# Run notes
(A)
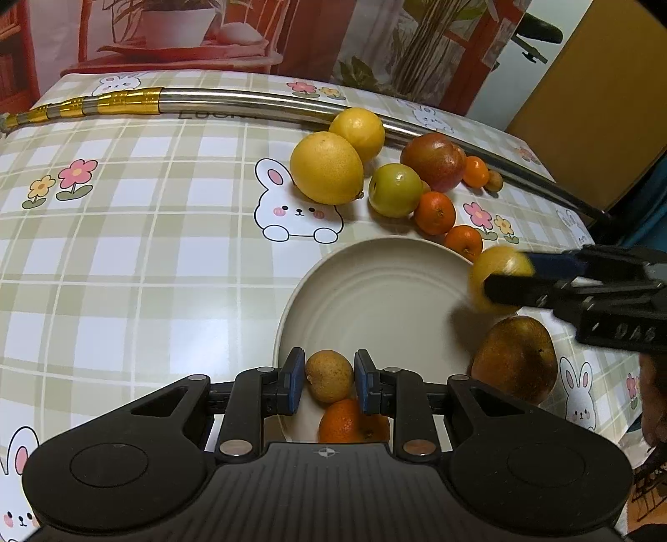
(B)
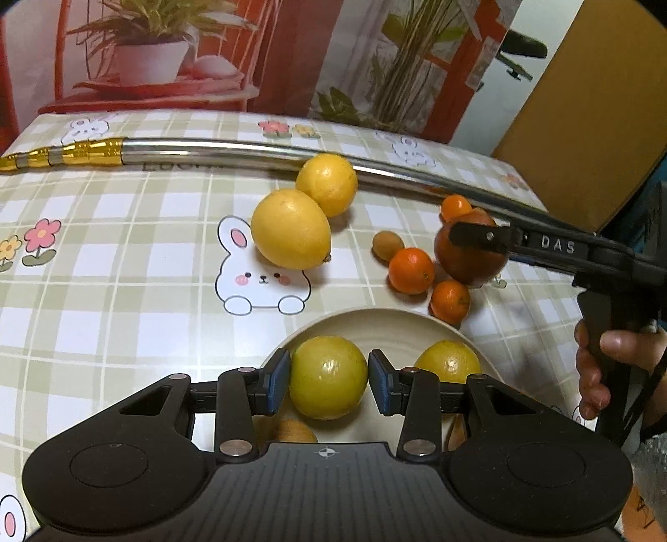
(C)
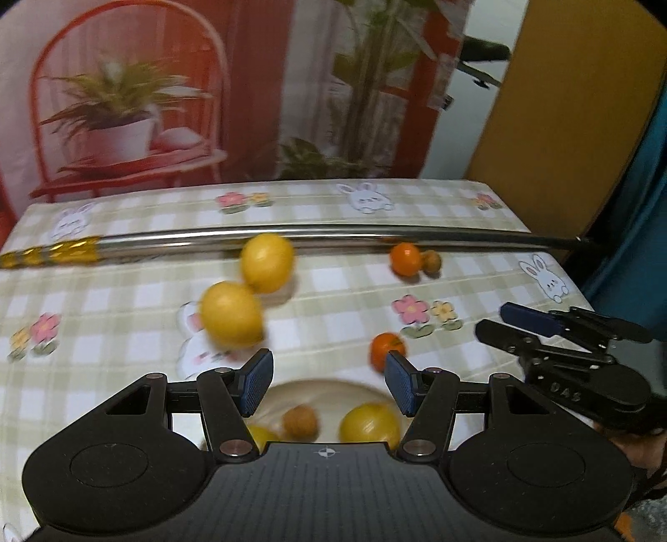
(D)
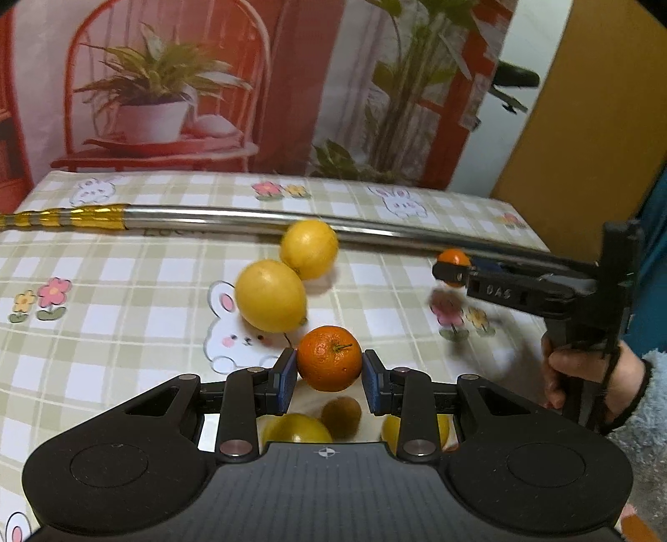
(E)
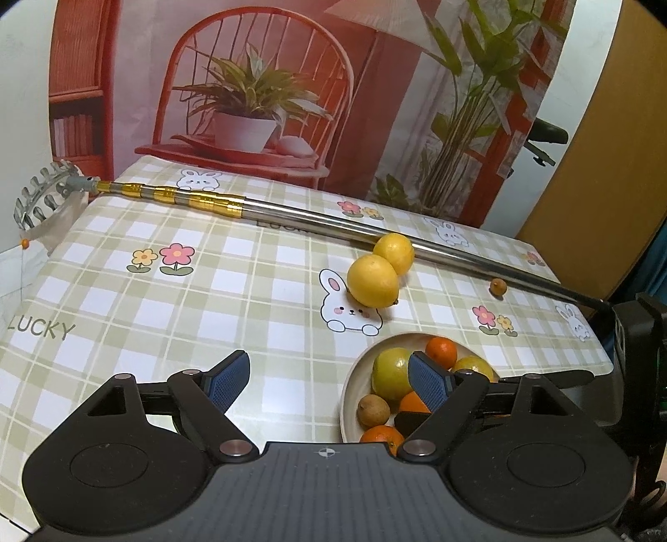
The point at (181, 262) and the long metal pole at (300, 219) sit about 6.7 inches from each other.
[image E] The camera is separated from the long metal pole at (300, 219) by 16.5 inches.
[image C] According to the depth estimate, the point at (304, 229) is 13.9 inches from the camera.
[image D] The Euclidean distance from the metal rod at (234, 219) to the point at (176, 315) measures 4.8 inches.
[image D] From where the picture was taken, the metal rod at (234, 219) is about 12.5 inches away.
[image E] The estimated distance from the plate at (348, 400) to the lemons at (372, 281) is 5.3 inches.
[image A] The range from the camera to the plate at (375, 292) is 8.6 inches.
